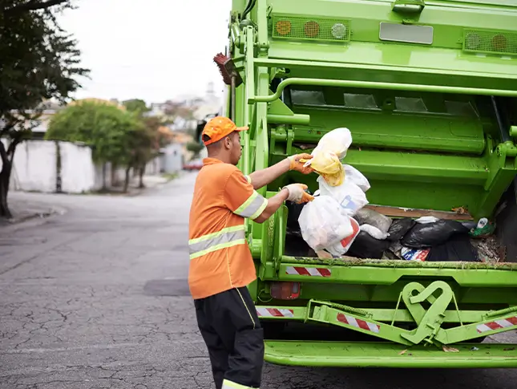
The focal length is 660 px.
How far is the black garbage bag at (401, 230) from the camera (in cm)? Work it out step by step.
Opposite edges: (408, 217), (388, 240)
Real span ≈ 21.2 cm
Span in pixels = √((408 - 388)² + (240 - 217)²) = 30 px
Depth = focal length × real span / span in pixels = 660 × 21.2 / 30 = 466.4 cm
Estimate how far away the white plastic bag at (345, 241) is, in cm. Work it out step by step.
Opposite edges: (357, 222), (332, 255)
Real span ≈ 24.7 cm
Span in pixels = √((357 - 332)² + (255 - 222)²) = 41 px
Depth = focal length × real span / span in pixels = 660 × 24.7 / 41 = 397.6 cm
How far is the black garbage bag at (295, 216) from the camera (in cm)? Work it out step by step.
Opposite edges: (295, 203), (290, 233)
Real span ≈ 20.5 cm
Span in pixels = √((295 - 290)² + (233 - 203)²) = 30 px
Depth = focal length × real span / span in pixels = 660 × 20.5 / 30 = 451.0 cm
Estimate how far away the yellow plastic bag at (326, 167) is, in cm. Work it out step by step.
Opposite edges: (313, 156), (342, 182)
Real span ≈ 22.9 cm
Span in pixels = √((342 - 313)² + (182 - 156)²) = 39 px
Depth = focal length × real span / span in pixels = 660 × 22.9 / 39 = 387.5 cm
